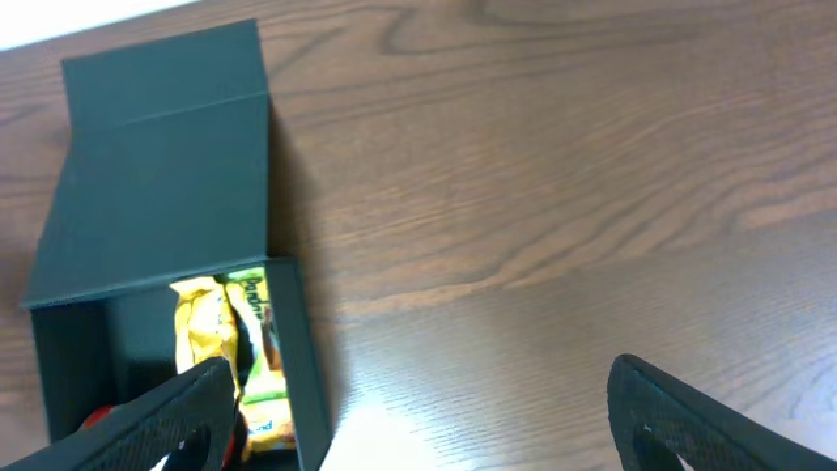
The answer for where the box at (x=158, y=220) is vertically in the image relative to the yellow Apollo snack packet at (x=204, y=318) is up.
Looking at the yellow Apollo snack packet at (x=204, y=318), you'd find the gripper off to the right in this shot.
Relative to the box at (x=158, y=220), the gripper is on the right.
